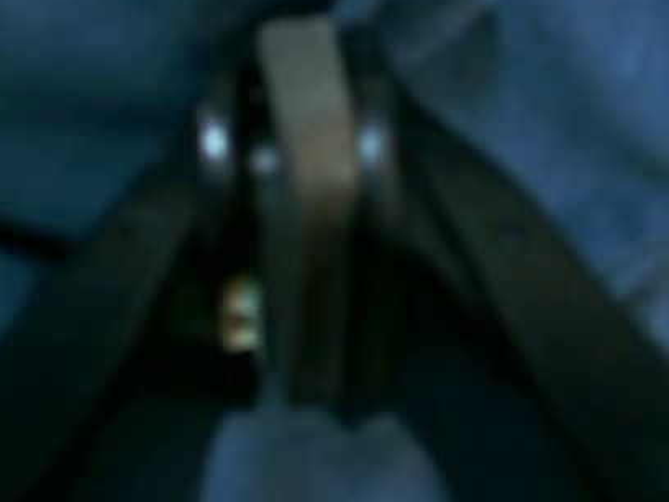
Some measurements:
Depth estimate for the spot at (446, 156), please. The spot at (446, 156) appears at a camera distance of 9.0 cm.
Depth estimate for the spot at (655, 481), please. The spot at (655, 481) appears at a camera distance of 5.8 cm.
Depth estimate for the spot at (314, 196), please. The spot at (314, 196) appears at a camera distance of 9.0 cm.
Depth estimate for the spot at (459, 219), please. The spot at (459, 219) appears at a camera distance of 8.2 cm.
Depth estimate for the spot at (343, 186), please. The spot at (343, 186) appears at a camera distance of 9.0 cm.
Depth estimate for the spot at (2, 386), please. The spot at (2, 386) appears at a camera distance of 6.5 cm.
